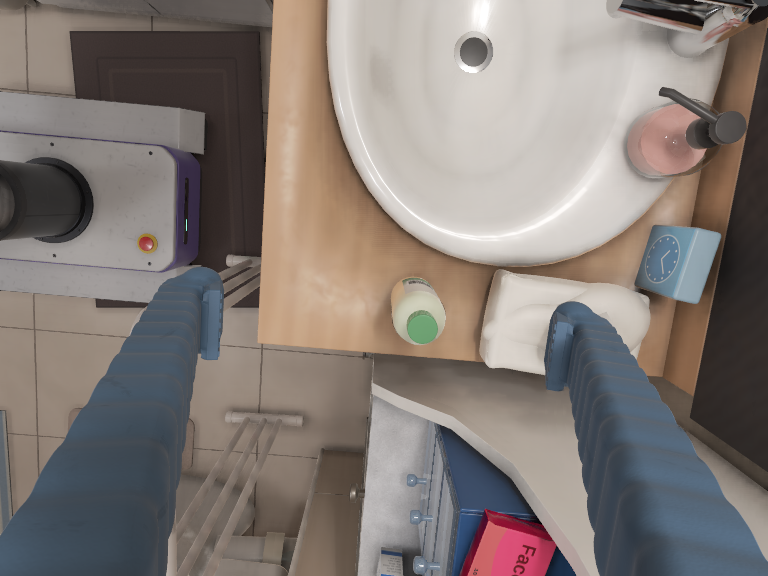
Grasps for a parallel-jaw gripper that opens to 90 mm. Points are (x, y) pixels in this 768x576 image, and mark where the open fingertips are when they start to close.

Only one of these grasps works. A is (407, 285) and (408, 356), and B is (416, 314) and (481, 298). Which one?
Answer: A

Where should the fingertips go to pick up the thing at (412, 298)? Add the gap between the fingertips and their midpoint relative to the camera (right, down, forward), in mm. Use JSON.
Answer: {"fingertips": [[387, 329], [451, 309]], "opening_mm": 66, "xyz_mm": [35, 31, 491]}

